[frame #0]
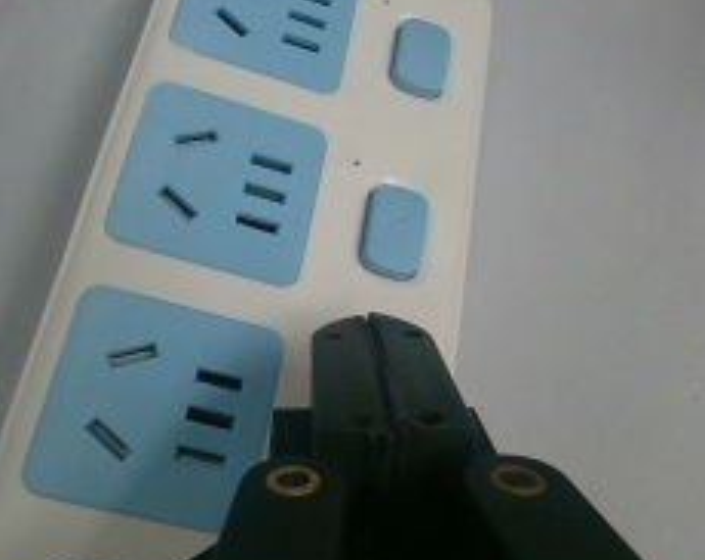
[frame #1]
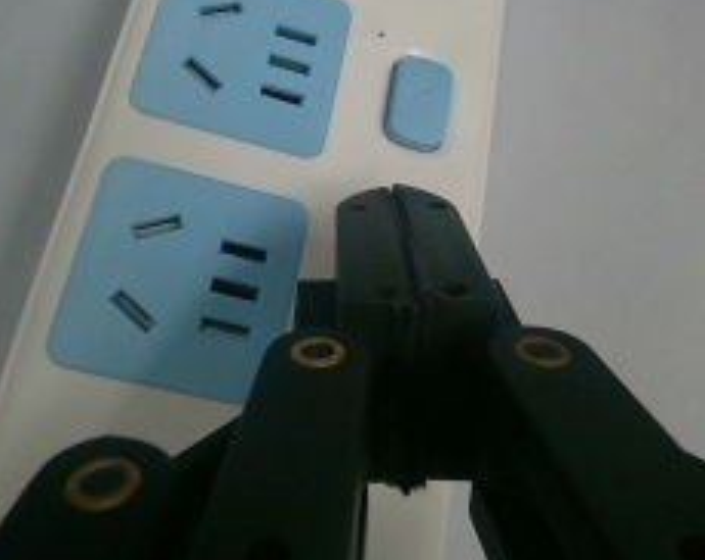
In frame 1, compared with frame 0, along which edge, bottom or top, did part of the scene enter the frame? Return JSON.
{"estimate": "bottom"}
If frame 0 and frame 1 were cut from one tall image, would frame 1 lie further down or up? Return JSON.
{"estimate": "down"}
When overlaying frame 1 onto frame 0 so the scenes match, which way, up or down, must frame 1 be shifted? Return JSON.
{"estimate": "down"}
